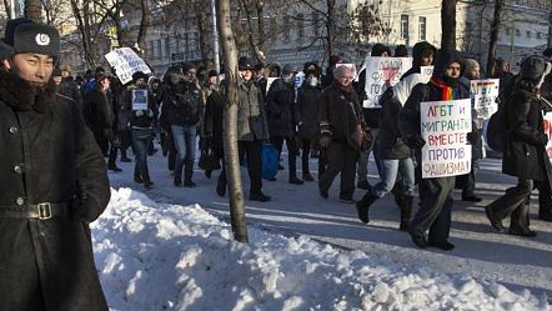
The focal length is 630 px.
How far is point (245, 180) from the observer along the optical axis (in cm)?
1132

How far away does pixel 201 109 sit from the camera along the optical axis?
11.1m

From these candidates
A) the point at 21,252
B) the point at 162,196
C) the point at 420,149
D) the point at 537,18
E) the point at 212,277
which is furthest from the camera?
the point at 537,18

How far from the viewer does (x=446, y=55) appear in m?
6.23

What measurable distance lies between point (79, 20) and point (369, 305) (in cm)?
2847

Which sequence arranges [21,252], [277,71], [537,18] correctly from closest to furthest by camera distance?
1. [21,252]
2. [277,71]
3. [537,18]

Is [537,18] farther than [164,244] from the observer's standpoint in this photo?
Yes

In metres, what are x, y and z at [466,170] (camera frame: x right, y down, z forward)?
(1.93, 0.15, 6.38)

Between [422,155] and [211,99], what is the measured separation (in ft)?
15.3

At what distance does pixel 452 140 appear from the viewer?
627 cm

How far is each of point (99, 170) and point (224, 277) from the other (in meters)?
1.43

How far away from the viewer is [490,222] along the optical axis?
293 inches

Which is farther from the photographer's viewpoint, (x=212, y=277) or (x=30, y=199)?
(x=212, y=277)

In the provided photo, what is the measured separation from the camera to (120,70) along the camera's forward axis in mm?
13268

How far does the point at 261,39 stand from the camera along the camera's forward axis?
23317 millimetres

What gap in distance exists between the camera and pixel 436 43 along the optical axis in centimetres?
5639

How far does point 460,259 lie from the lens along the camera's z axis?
20.2ft

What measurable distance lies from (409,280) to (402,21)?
56.4 meters

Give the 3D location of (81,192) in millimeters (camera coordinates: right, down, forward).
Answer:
(-979, 189, 3151)

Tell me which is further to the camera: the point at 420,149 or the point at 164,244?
the point at 420,149

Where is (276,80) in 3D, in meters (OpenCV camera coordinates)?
(0.01, -1.32, 11.13)

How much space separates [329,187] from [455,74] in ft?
10.7

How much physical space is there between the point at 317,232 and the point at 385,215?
1.20m
